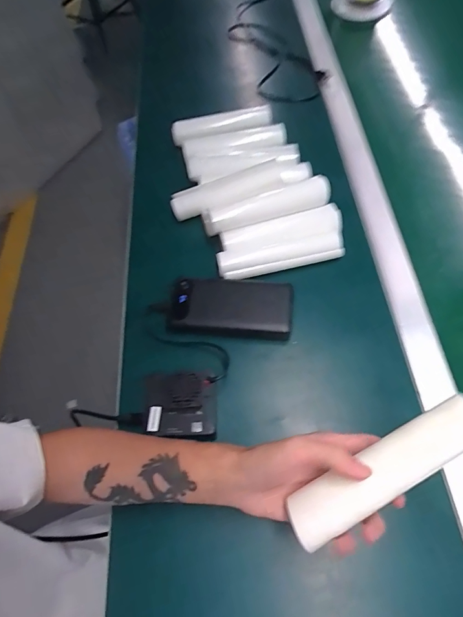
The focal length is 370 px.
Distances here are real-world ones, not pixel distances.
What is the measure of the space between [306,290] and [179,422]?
0.752 feet

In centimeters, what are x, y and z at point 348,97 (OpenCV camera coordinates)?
(21.7, -39.0, 69.2)

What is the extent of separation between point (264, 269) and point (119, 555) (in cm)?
35.5

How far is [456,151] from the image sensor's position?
1.655 m

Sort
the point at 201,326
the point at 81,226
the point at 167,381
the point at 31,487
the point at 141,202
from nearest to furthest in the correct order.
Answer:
the point at 31,487 < the point at 167,381 < the point at 201,326 < the point at 141,202 < the point at 81,226

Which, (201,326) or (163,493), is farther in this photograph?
(201,326)

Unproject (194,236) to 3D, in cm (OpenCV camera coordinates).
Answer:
(-5.5, -10.8, 56.3)

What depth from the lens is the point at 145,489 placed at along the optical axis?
34.8cm

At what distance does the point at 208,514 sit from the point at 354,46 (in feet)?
3.067

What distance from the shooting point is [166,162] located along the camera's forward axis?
63.3 centimetres

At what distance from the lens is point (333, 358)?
1.490 ft

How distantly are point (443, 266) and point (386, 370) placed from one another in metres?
0.183

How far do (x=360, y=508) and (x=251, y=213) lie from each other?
362 mm

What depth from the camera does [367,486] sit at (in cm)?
28.4

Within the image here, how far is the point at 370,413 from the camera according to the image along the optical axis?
1.414 ft

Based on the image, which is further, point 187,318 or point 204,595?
point 187,318

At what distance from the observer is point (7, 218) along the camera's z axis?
1.444 metres

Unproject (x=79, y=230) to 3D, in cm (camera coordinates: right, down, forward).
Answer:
(-46.9, -24.0, 115.3)

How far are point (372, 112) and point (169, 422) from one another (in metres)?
0.765

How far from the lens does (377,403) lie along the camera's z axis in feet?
1.422

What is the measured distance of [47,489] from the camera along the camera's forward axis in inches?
14.01

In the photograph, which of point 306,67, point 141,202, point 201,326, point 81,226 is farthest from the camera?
point 81,226
